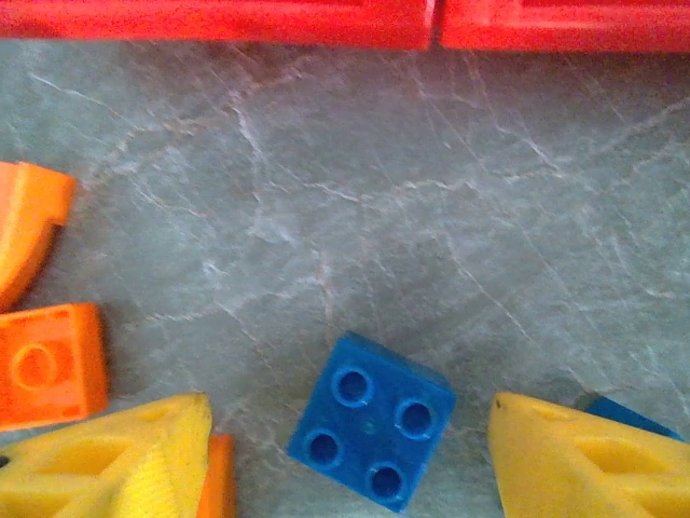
Prompt: Please report the distance between the lens and the spot at pixel [14, 220]. Give it in centimetres.
Response: 11.5

Prompt: Please report the distance between the lens and the blue four-stud brick near [372, 432]. Give it in centimetres.
Response: 9.7

Prompt: Please report the distance between the lens and the spot at pixel [239, 149]. Give it in centimetres.
Response: 12.8

Prompt: Please report the distance between the lens and the spot at pixel [450, 64]. Give it in centimetres.
Response: 12.3

Prompt: Please report the distance between the lens and the spot at pixel [516, 448]. Give it in centimetres.
Response: 8.0

Prompt: Please report the distance between the lens and the spot at pixel [449, 454]. Give it in centimetres.
Response: 11.7

Prompt: what is distance of the spot at pixel [565, 371] to the camera
Give it in centimetres.
Response: 11.5

Prompt: What's the distance to the spot at pixel [273, 377] from the camera position in centimetres?
Response: 12.3

